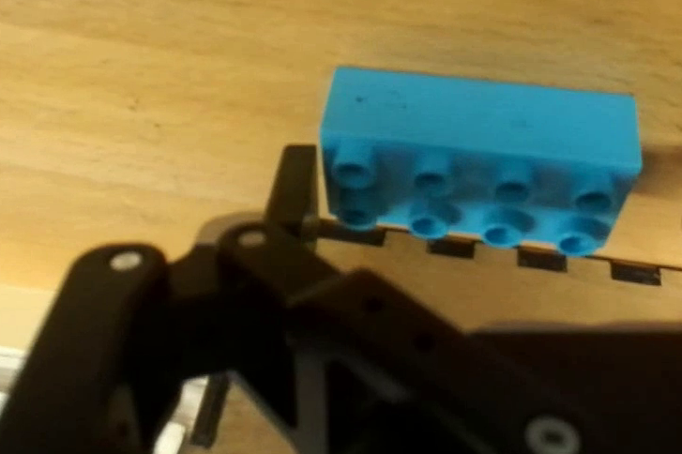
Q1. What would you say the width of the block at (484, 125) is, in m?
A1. 0.035 m.

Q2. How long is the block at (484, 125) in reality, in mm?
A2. 63 mm.

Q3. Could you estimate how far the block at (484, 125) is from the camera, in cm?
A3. 13.9 cm.

